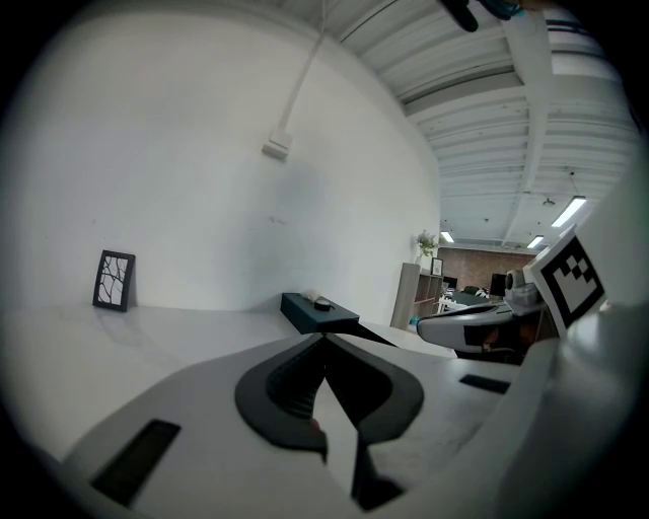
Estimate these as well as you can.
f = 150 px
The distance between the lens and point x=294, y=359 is 0.071 metres.
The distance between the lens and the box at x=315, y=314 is 0.385 metres.
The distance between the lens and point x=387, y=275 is 0.936 metres.
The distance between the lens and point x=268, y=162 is 0.450 metres.
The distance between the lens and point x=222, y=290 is 0.414 metres.
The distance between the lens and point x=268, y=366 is 0.060 metres.
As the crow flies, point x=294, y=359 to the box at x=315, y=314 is 0.328 metres.
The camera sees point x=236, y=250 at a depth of 0.431 metres.
